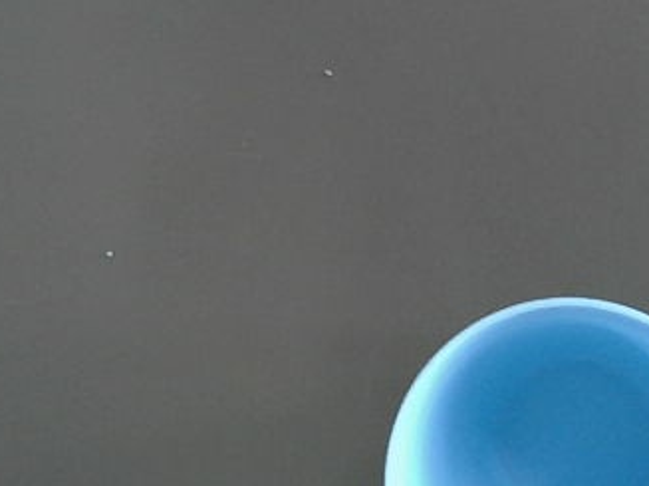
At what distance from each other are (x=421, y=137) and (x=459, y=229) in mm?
31

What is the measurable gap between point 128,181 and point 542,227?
0.450ft

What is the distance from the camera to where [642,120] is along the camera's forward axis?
0.264m

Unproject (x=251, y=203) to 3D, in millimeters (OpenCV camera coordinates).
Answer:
(-23, -13, 298)

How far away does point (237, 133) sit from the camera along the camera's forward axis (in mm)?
302

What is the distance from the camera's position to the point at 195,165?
305mm

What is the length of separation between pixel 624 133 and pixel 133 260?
16.2cm

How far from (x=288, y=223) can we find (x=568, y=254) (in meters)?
0.088

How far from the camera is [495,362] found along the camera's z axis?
236 millimetres

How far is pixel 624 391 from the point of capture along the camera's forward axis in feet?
0.830

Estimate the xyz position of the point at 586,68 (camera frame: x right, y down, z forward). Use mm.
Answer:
(79, -53, 270)

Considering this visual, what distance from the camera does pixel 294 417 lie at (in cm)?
28.8

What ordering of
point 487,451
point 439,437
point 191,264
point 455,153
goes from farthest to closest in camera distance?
1. point 191,264
2. point 455,153
3. point 487,451
4. point 439,437

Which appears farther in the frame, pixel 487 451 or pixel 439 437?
pixel 487 451

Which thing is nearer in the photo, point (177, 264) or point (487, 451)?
point (487, 451)

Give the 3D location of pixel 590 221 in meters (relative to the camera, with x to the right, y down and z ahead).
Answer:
(0.079, -0.006, 0.266)

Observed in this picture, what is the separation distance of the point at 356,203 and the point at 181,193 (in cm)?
5.9

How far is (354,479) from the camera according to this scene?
0.921 feet

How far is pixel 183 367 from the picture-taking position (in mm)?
300

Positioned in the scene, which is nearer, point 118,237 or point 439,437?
point 439,437

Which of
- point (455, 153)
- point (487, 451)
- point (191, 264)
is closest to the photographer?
point (487, 451)

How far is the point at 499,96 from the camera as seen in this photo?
278 mm

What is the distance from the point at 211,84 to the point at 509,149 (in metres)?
0.101
